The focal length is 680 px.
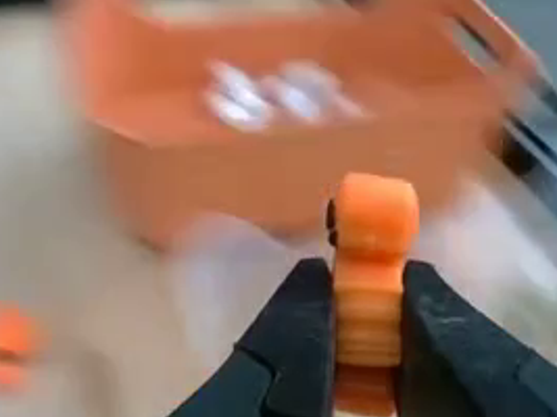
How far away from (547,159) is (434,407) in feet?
1.001

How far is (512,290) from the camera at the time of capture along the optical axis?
288 mm

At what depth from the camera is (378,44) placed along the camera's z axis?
1.324ft

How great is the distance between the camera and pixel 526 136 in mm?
368

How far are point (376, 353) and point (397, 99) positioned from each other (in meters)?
0.330

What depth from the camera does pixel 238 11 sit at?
19.73 inches

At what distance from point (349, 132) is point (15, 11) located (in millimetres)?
317

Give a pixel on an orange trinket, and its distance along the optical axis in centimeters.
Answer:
(376, 286), 9.4 centimeters

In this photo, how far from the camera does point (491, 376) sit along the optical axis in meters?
0.069

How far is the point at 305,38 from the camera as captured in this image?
0.395 metres

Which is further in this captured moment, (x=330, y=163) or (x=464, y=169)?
(x=464, y=169)

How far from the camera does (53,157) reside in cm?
37.0

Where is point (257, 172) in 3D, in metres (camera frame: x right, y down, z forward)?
(-0.008, -0.015, 0.278)

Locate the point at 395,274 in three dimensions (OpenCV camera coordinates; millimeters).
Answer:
(17, 9, 97)

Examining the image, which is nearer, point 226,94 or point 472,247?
point 472,247

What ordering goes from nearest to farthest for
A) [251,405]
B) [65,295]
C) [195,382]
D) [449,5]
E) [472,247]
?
[251,405]
[195,382]
[65,295]
[472,247]
[449,5]

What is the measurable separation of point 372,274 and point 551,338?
21.2cm

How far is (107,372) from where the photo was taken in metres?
0.274
